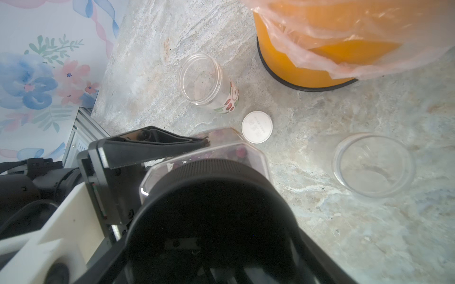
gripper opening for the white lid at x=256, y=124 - 64 mm
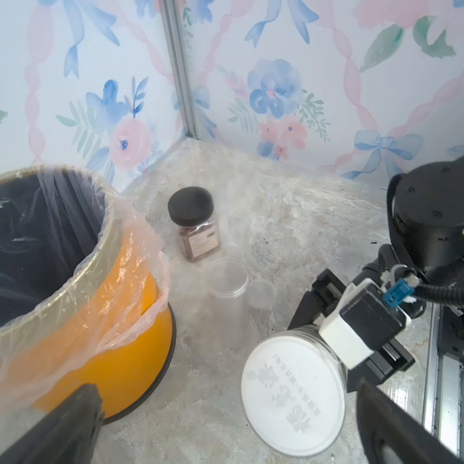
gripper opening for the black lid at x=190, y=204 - 82 mm
